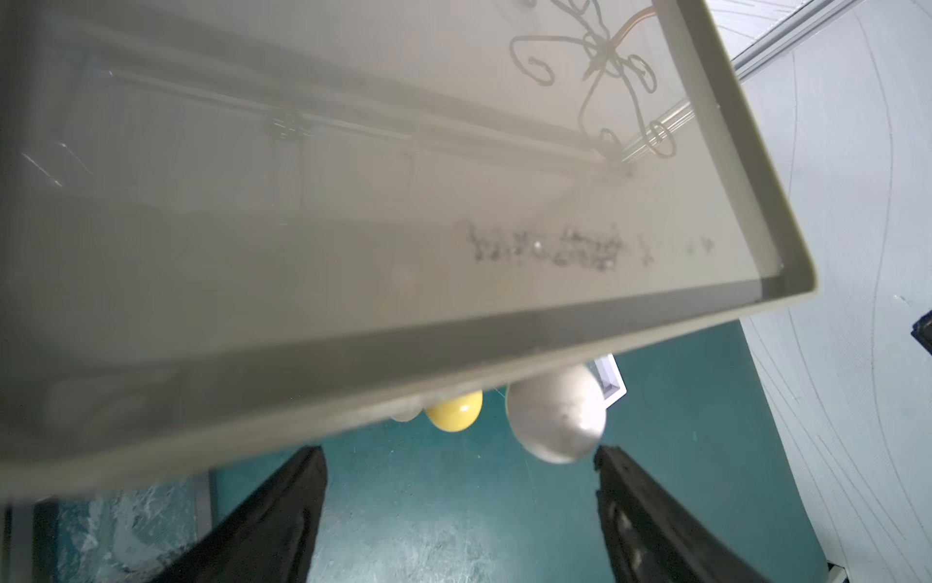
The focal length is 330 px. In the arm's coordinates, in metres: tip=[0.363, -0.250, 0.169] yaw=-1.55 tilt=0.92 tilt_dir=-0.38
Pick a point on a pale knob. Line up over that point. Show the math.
Pale knob: at (554, 418)
Going straight down, the gripper lands at: (359, 436)
Offset right in the image ≈ 0.017 m
Offset up in the image ≈ 0.014 m
Image right, in the arm's axes = (cos(yaw), sin(yaw)) = (cos(-1.55), sin(-1.55)) = (0.021, -1.000)
Image up, in the arm's axes = (-sin(yaw), cos(yaw)) = (1.000, 0.021)
Move = offset right × image right + offset up × image up = 0.017 × (0.021, -1.000) + 0.014 × (1.000, 0.021) = (0.014, -0.017) m
New position = tip + move = (0.363, -0.250) + (0.014, -0.017) = (0.377, -0.267) m
Distance to move = √(0.014² + (-0.017)²) = 0.022 m
Lined up to begin with (within 0.02 m)? 0.022 ≥ 0.02, so no
